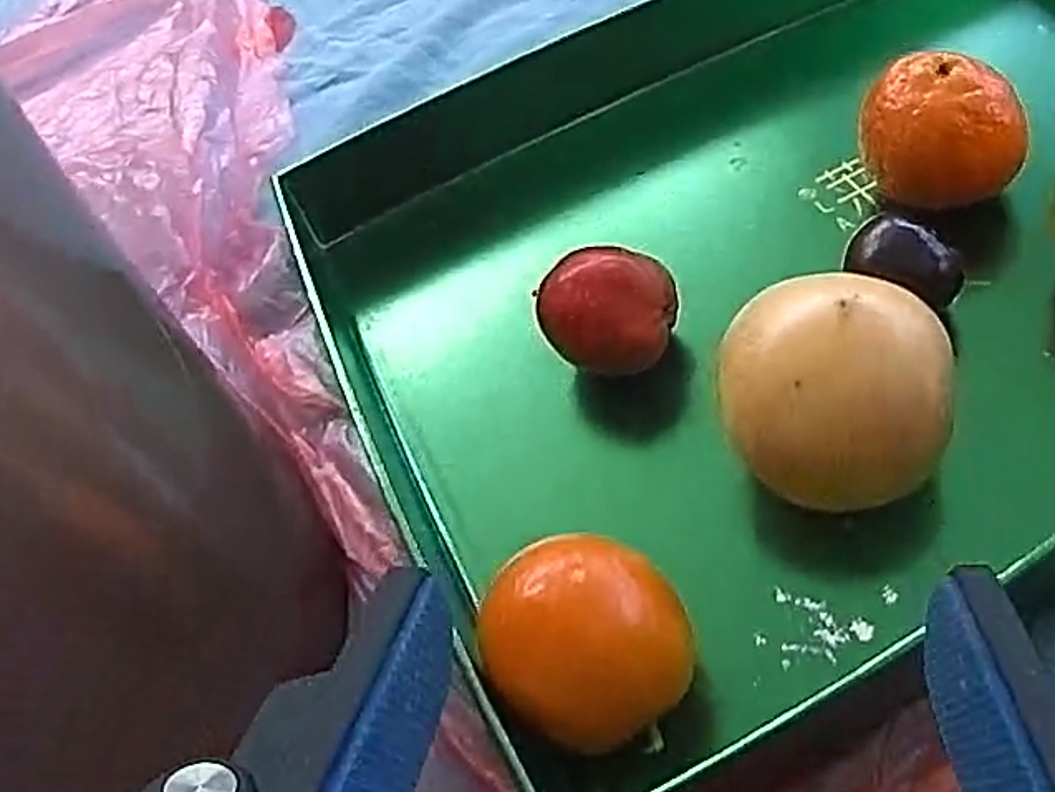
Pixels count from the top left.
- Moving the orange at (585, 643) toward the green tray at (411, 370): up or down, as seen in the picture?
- Up.
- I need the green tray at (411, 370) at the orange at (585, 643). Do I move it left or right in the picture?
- Right.
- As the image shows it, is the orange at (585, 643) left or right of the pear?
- Left.
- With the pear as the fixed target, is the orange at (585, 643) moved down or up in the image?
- Up.
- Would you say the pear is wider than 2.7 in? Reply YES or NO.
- NO.
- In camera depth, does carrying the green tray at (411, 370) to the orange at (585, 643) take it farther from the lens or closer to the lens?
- Closer.
